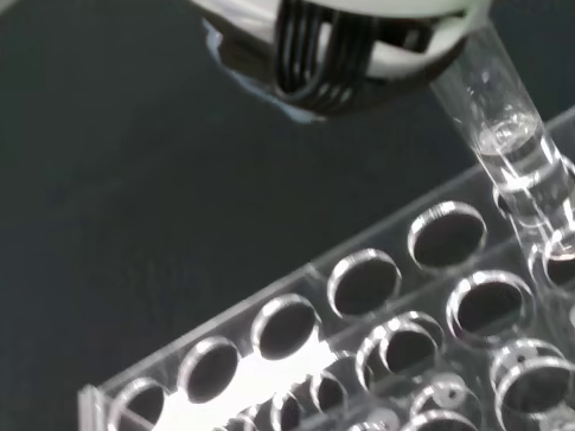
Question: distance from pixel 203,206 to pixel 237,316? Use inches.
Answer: 3

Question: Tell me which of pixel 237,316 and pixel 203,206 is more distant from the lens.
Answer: pixel 203,206

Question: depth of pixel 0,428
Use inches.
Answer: 13

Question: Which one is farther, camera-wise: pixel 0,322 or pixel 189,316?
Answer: pixel 0,322

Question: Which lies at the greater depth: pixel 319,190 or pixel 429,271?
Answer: pixel 319,190

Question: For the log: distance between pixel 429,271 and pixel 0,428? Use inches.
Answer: 8

